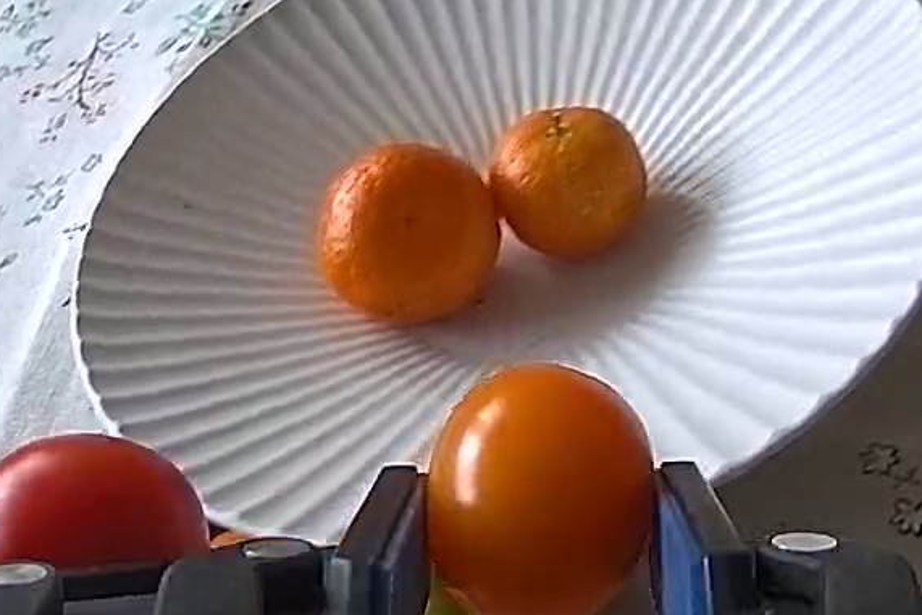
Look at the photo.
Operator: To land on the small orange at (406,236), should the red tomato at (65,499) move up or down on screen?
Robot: up
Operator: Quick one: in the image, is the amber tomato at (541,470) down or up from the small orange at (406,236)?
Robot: down
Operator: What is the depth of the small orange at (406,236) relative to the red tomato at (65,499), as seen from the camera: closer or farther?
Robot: farther
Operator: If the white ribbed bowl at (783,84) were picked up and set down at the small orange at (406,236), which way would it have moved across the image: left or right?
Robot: left
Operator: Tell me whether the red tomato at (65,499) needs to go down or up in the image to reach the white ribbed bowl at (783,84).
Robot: up
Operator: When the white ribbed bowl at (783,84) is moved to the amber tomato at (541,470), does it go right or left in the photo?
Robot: left
